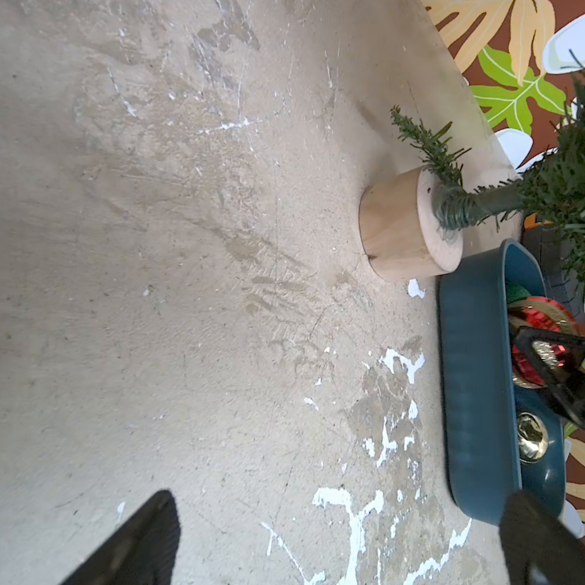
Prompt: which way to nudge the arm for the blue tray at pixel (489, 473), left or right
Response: right

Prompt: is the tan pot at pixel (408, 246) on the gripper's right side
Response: yes

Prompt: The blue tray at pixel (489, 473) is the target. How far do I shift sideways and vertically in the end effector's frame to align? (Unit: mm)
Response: right 117 mm, down 170 mm

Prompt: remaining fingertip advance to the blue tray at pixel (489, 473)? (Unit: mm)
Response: 153 mm

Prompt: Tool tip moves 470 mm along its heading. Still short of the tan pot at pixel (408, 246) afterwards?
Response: no

